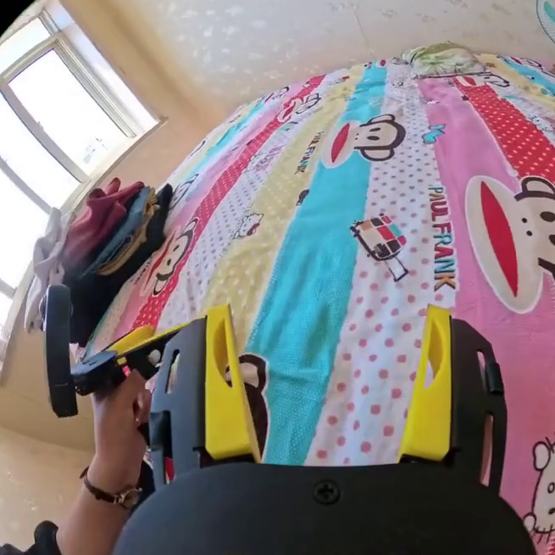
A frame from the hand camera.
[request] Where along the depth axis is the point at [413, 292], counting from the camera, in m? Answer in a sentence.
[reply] The depth of the point at [413, 292] is 0.207 m.
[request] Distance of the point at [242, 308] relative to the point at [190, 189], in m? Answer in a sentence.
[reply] The estimated distance from the point at [242, 308] to the point at [190, 189] is 0.634 m.
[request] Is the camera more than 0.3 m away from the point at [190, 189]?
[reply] yes
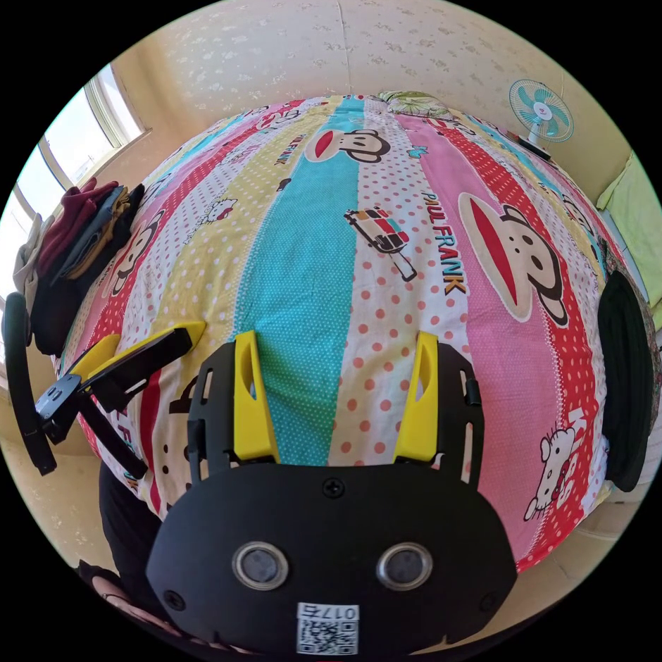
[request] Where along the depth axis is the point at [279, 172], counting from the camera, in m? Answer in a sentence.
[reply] The depth of the point at [279, 172] is 0.269 m.
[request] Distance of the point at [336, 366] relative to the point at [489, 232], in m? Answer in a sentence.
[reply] The estimated distance from the point at [336, 366] to the point at [489, 232] is 0.250 m.
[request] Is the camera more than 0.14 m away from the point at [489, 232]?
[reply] yes
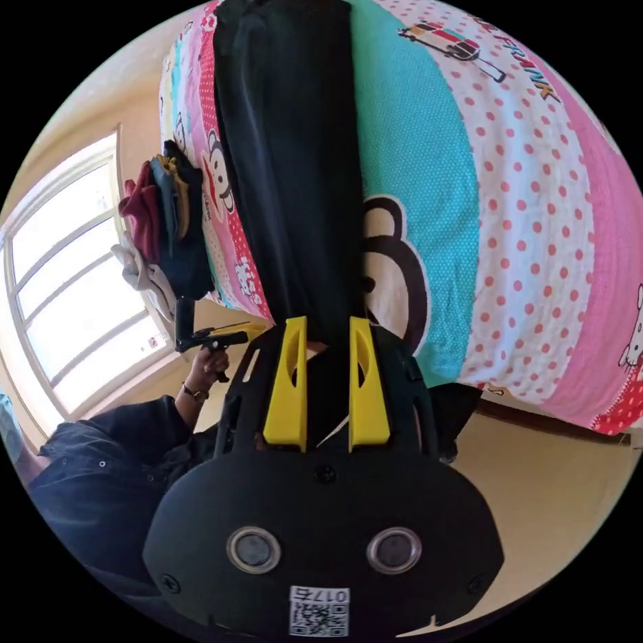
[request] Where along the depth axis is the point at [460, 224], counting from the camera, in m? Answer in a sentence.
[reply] The depth of the point at [460, 224] is 0.100 m.
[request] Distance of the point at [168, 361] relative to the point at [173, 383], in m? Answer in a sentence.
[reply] The estimated distance from the point at [168, 361] to the point at [173, 383] is 0.215 m.
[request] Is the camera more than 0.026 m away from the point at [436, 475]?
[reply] yes
